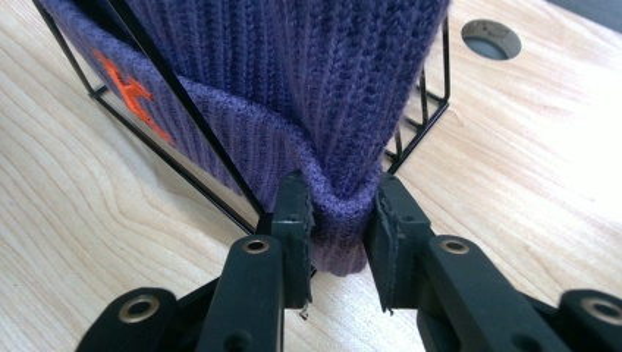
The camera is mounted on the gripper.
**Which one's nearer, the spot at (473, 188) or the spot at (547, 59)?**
spot at (473, 188)

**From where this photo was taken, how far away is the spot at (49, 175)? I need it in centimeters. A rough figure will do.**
19

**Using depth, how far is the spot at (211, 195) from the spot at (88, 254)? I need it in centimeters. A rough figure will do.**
7

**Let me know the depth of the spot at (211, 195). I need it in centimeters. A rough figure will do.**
19

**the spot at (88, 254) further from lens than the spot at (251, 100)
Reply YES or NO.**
YES

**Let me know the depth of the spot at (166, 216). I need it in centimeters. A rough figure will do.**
18

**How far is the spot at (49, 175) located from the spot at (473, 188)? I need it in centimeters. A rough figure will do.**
26

